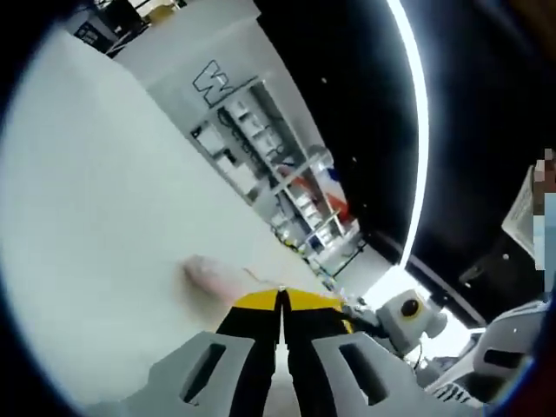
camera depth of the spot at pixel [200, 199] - 0.39 metres
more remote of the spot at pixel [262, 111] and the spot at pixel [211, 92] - The spot at pixel [262, 111]
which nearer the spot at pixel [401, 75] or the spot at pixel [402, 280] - The spot at pixel [401, 75]
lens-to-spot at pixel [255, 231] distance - 0.74 metres
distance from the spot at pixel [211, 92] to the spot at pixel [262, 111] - 0.91 metres
